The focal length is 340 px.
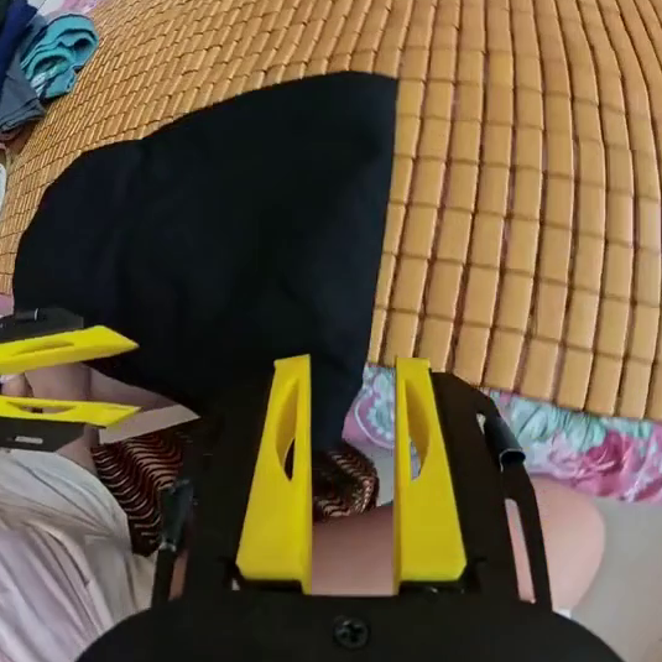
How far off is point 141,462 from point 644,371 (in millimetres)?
611

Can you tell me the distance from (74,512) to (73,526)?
0.035 metres

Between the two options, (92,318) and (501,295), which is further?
(92,318)

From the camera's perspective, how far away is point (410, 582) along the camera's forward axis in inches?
2.08

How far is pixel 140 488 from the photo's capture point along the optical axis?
415 mm

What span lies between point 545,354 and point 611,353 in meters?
0.055

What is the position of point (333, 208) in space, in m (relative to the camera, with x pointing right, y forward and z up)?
(0.001, 0.265, 0.097)

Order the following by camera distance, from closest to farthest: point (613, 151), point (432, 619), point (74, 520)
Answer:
point (432, 619) < point (613, 151) < point (74, 520)

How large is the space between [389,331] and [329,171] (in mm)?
140

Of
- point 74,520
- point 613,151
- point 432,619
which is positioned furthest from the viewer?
point 74,520

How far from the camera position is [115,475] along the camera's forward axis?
0.420 meters

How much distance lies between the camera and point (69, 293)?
38.6cm

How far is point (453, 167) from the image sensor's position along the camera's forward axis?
26.5 cm

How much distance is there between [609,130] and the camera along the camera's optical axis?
212 mm

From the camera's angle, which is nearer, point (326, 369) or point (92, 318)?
point (326, 369)

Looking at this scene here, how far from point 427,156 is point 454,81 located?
94 mm

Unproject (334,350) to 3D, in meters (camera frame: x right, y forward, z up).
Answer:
(0.003, 0.268, -0.015)

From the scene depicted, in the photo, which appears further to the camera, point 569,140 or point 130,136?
point 130,136

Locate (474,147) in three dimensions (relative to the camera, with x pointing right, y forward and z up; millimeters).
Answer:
(120, 259, 160)

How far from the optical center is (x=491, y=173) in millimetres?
253

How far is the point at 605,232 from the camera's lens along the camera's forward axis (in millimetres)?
214

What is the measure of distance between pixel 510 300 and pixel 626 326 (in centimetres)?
9.7

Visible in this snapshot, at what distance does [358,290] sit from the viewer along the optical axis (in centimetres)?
26.4
